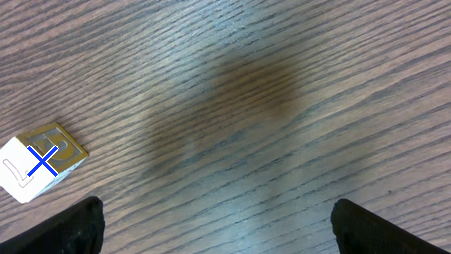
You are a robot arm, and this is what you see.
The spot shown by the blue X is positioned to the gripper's left.
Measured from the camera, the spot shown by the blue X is 0.122 meters away.
